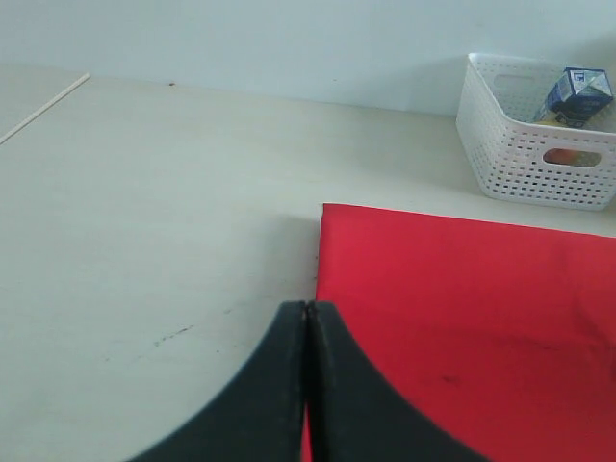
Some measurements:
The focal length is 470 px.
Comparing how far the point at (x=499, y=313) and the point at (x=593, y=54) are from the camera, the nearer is the point at (x=499, y=313).
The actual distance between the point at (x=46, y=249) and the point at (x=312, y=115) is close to fourteen inches.
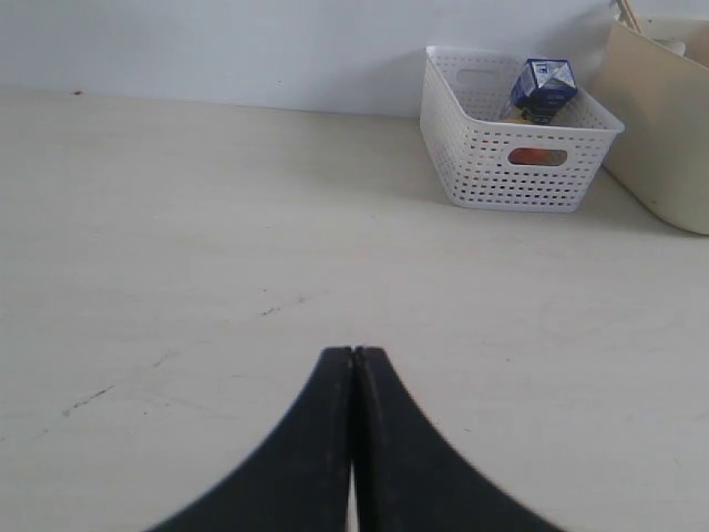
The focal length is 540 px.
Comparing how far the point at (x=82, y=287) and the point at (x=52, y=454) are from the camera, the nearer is the point at (x=52, y=454).
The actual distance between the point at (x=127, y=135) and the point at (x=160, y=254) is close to eight inches.
